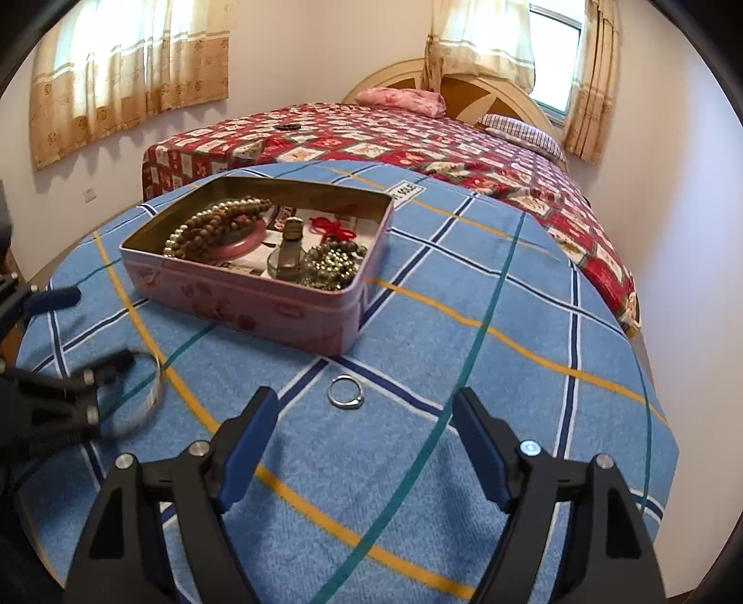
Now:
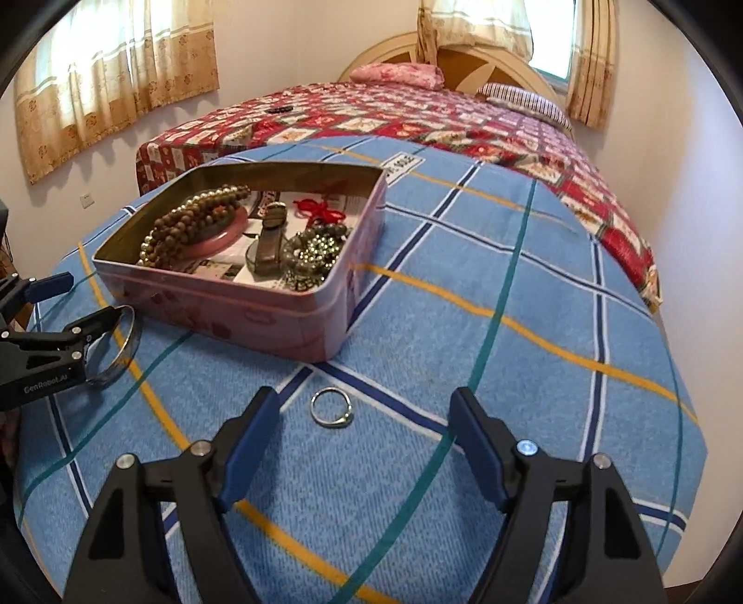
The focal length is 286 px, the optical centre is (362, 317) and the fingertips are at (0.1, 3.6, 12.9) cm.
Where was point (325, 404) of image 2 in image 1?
[340, 389]
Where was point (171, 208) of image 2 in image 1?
[197, 212]
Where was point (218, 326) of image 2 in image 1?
[244, 319]
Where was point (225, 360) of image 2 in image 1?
[249, 350]
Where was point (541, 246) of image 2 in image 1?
[525, 272]
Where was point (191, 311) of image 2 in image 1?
[220, 303]
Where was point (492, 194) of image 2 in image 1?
[485, 224]
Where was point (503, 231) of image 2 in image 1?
[492, 257]
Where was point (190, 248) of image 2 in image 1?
[214, 250]
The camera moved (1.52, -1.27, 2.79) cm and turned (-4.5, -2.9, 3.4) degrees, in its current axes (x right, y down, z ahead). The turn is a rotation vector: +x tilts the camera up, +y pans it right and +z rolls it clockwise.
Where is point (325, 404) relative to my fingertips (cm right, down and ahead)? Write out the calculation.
Match in image 1: (340, 389)
Lens distortion: small
Without the rotation = (340, 389) rotated by (4.5, 2.9, -3.4) degrees = (358, 366)
Parallax in y = 366 - 404 = -38 px
Pixels from centre = 366 - 317 = 49 px
Depth = (focal length · move down - pixels from centre · move ahead) / parallax = (286 · (-1.27) - 49 · 2.79) / (-38) = (-363.22 - 136.71) / (-38) = -499.93 / (-38) = 13.2 cm
Right of the camera ≈ -1.8 cm
Down from the camera ≈ 4.2 cm
Offset = (right, down, depth) - fingertips = (-1.8, 4.2, 13.2) - (0.1, 3.6, 12.9) = (-1.9, 0.6, 0.3) cm
Between the fingers? yes
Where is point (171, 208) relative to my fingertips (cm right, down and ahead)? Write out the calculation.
Match in image 1: (197, 212)
Lens distortion: too large to triangulate
Depth by eye ≈ 21.7 cm
Right of the camera ≈ -18.6 cm
Down from the camera ≈ -10.5 cm
Offset = (right, down, depth) - fingertips = (-18.6, -10.5, 21.7) - (0.1, 3.6, 12.9) = (-18.7, -14.1, 8.8) cm
Between the fingers? no
